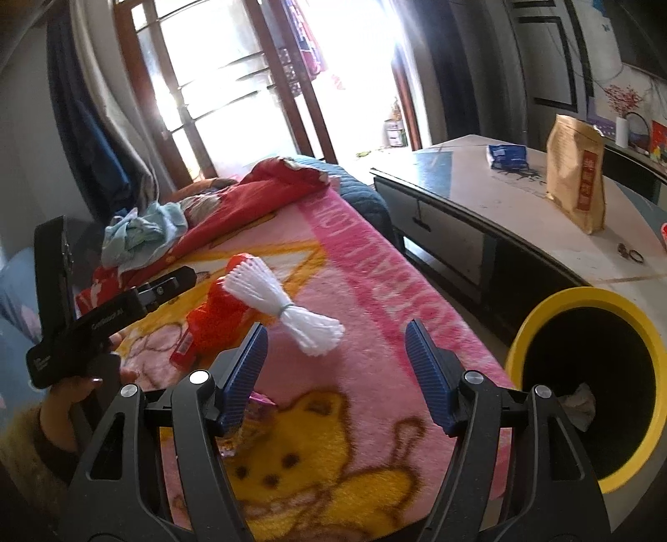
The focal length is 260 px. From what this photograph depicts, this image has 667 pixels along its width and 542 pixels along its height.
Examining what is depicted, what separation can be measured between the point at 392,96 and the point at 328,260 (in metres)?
2.762

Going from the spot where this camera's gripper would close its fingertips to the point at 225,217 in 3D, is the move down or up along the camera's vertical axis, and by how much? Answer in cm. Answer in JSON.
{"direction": "up", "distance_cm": 14.3}

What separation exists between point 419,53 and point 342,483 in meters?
1.908

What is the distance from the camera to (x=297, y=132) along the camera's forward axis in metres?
1.493

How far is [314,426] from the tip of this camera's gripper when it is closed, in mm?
108

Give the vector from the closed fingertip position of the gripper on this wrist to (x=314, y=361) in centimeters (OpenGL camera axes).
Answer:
(-2.0, -5.4, -10.3)

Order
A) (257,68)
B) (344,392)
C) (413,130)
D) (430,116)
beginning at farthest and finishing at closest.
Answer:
(413,130) → (430,116) → (257,68) → (344,392)

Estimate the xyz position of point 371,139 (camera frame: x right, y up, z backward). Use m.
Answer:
(0.441, 1.470, -2.714)

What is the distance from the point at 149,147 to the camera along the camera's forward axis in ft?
3.615

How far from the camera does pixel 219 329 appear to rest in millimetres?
263

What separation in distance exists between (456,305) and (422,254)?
26.9 cm

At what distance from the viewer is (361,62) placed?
189.5cm

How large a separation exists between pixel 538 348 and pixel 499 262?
0.379m

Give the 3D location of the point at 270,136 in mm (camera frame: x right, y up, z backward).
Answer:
(-417, 859, -1519)

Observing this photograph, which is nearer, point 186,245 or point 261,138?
point 186,245

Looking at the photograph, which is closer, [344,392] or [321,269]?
[344,392]

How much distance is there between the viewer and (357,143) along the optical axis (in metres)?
2.678

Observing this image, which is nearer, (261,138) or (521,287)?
(521,287)

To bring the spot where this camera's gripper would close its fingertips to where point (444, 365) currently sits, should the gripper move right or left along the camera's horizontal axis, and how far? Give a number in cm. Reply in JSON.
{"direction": "right", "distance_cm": 4.0}

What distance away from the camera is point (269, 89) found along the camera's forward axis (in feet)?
4.375

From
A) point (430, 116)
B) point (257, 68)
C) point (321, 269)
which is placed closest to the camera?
point (321, 269)

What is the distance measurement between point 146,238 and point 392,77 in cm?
192.5

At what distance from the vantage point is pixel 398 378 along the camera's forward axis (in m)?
0.195

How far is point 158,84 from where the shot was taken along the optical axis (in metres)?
1.029

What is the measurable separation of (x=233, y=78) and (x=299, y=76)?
0.431 meters

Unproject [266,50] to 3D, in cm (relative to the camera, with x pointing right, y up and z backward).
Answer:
(-41.9, 133.7, -113.6)

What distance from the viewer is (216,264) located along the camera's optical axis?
0.443m
